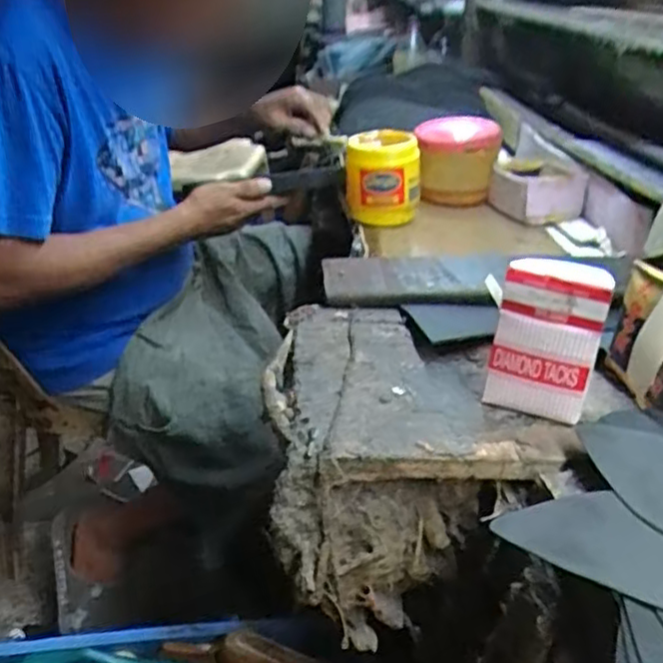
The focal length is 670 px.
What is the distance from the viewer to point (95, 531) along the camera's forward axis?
111.2 centimetres

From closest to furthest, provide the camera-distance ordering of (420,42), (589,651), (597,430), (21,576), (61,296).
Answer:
(589,651) → (597,430) → (61,296) → (21,576) → (420,42)

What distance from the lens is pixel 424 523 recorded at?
20.14 inches

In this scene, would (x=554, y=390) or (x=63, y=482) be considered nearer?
(x=554, y=390)

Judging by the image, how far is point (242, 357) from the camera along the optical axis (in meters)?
1.008

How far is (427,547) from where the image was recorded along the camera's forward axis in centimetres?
53.1

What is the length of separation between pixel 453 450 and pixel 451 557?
0.370 ft

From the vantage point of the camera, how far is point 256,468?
3.137ft

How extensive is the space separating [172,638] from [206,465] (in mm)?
230

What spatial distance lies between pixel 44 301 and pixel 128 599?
1.867 feet

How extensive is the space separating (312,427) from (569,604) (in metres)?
0.202

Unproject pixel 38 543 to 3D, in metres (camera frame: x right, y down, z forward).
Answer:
(-0.549, 0.397, 1.247)

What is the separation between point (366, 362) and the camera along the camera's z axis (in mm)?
578

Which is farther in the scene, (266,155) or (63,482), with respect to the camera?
(266,155)

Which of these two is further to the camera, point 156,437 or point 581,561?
point 156,437

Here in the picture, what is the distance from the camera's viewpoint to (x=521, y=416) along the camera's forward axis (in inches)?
20.16

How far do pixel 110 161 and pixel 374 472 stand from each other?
59.6 centimetres

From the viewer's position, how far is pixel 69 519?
44.33 inches

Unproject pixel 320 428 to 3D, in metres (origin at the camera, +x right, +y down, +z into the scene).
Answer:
(-0.008, 0.071, 0.485)

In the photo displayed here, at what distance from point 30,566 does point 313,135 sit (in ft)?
3.031

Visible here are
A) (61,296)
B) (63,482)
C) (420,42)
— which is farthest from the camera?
(420,42)

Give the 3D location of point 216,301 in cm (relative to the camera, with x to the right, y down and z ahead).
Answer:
(-18.6, -4.9, 107.5)

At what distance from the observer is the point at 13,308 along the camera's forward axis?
2.703 feet
